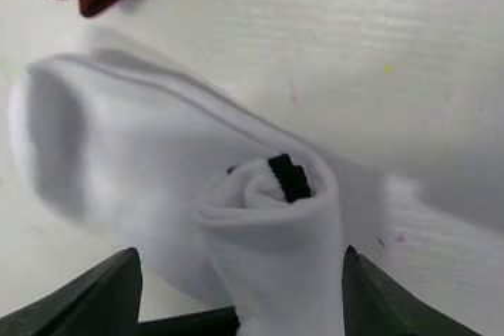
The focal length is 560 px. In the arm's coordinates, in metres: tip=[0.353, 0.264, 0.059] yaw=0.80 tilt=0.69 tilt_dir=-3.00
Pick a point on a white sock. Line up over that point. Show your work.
White sock: at (128, 148)
Going straight down, the gripper lands at: (260, 249)
Error right in the image ≈ -0.085 m
Error up in the image ≈ 0.000 m
Image right, in the arm's axes = (cos(yaw), sin(yaw)) = (cos(0.80), sin(0.80)) = (0.697, 0.717)
Image up, in the arm's axes = (-sin(yaw), cos(yaw)) = (-0.717, 0.697)
Move = error right * image right + error up * image up = -0.085 * (0.697, 0.717) + 0.000 * (-0.717, 0.697) = (-0.059, -0.061) m
New position = tip + move = (0.353, 0.264) + (-0.059, -0.061) = (0.294, 0.203) m
Distance to move = sqrt((-0.059)^2 + (-0.061)^2) = 0.085 m
Lined up before moving (within 0.02 m)? 0.085 >= 0.02, so no
